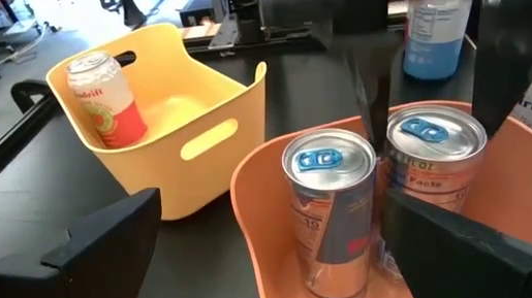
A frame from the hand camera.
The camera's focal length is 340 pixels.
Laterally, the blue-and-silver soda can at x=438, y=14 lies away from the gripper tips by 24.0 cm right.
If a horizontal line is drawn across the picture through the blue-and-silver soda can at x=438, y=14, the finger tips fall below it.
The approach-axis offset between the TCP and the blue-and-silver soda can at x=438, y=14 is 35.9 cm.
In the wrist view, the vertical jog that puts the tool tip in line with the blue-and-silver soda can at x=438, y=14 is 7.1 cm up.
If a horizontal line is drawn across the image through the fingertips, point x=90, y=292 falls below it.
